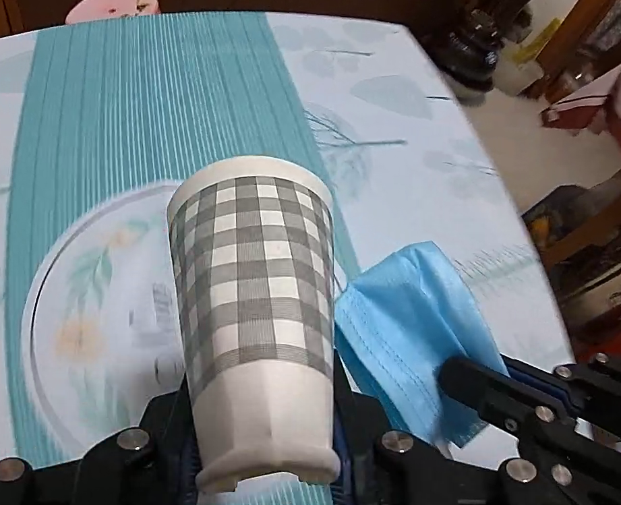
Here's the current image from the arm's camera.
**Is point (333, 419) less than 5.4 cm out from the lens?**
Nope

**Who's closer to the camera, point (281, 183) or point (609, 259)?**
Point (281, 183)

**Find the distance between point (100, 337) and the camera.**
20.9 cm

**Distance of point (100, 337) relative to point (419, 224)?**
23.5 cm

